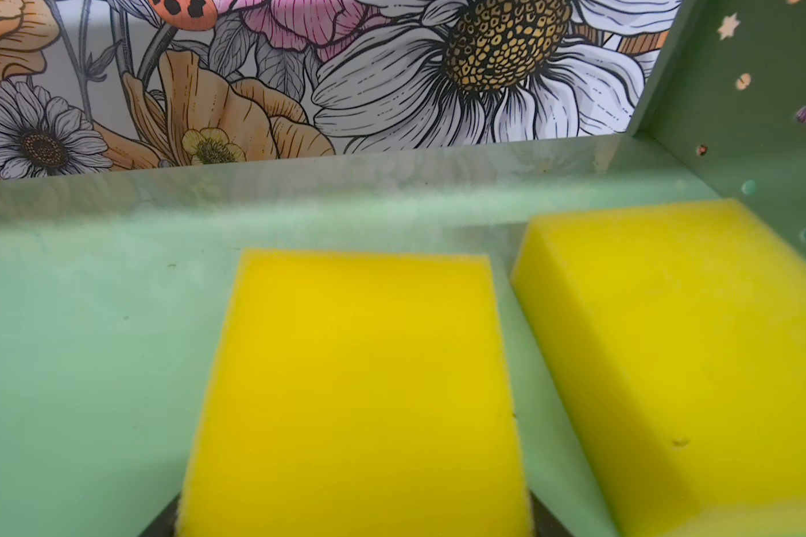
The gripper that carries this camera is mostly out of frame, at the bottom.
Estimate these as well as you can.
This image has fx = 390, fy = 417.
- To point the jaws dead-on at the yellow sponge near (738, 389), how much should they move horizontally and vertically in the tool frame? Use cm. Count left and down as positive.
= -8.6, -2.9
